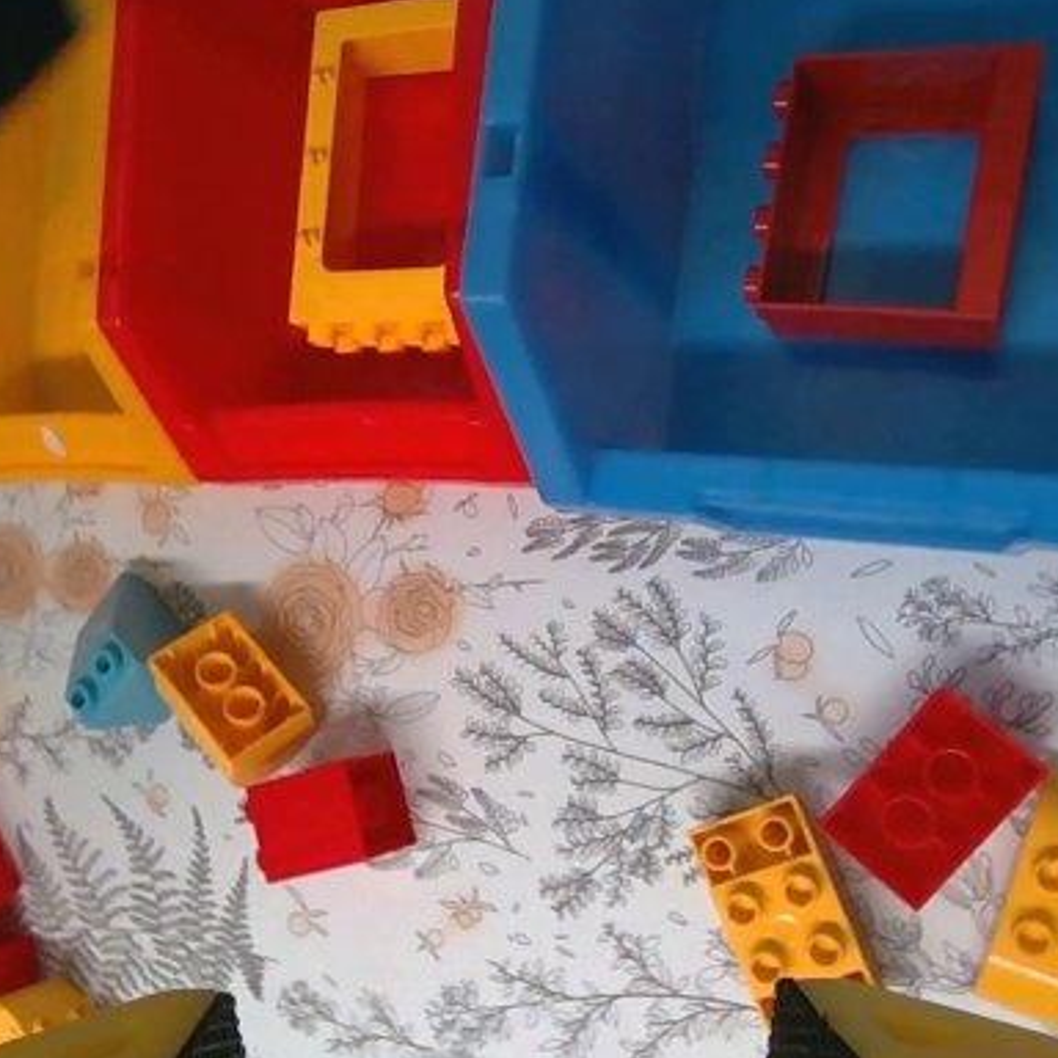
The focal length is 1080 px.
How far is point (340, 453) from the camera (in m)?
0.323
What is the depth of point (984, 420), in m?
0.280
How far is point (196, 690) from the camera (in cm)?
35.8
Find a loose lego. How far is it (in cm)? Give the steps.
Location: (334, 814)
Edges: (253, 833), (406, 799)
Span in the image = √((406 - 253)² + (833 - 799)²) = 157 px
True span ≈ 4.9 cm
Depth = focal length × true span / span in the image = 1080 × 4.9 / 157 = 33.7 cm
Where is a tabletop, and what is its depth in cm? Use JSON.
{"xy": [568, 709], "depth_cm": 32.9}
